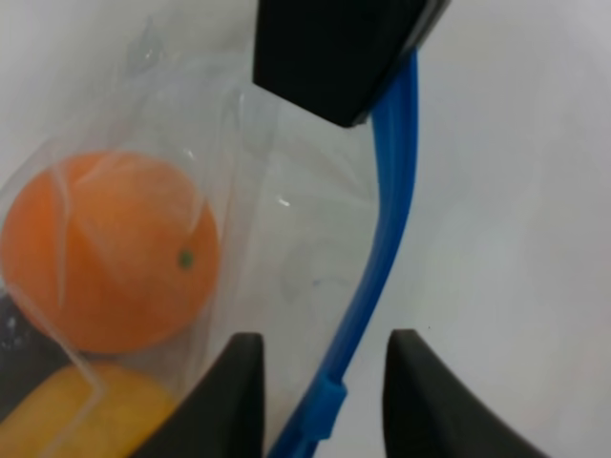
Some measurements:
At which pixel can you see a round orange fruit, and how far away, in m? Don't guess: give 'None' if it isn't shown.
(x=110, y=252), 0.25 m
